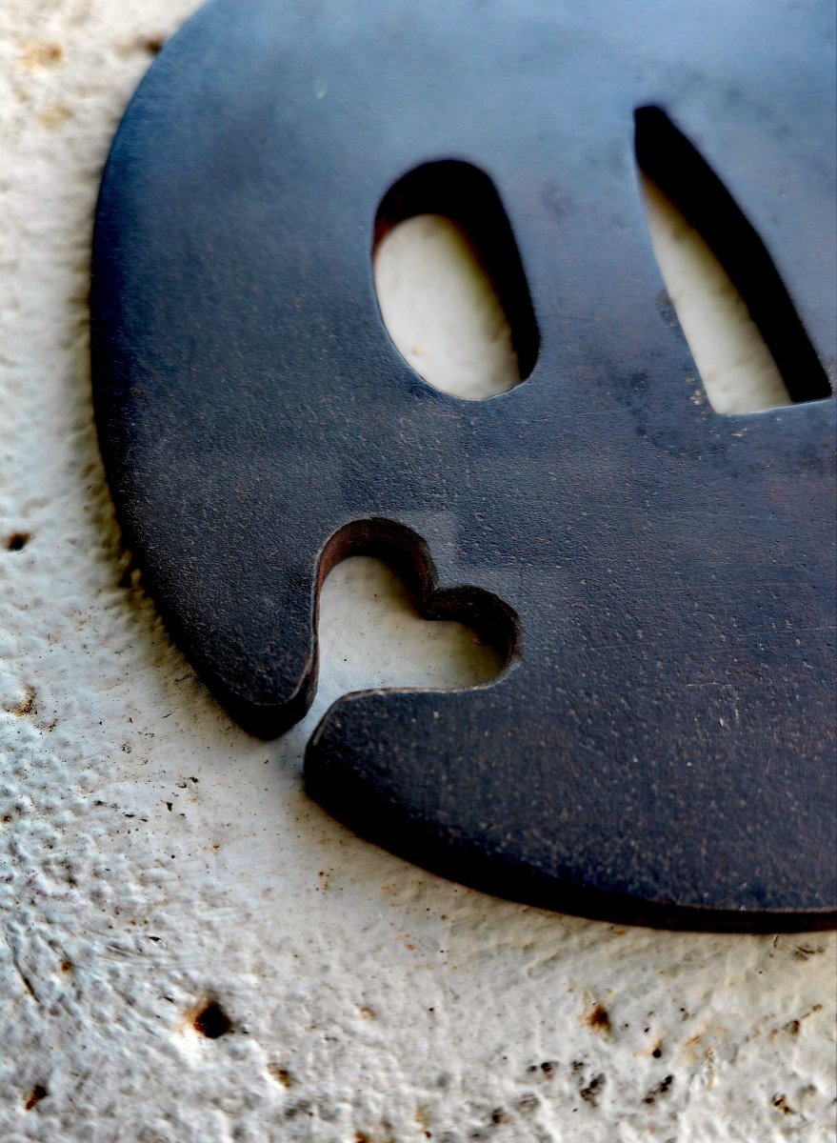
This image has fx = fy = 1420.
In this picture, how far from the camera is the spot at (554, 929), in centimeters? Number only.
8.0
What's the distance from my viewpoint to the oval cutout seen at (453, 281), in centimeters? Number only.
9.7
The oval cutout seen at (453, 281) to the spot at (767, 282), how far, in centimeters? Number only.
2.1
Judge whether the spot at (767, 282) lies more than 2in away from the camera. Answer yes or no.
yes
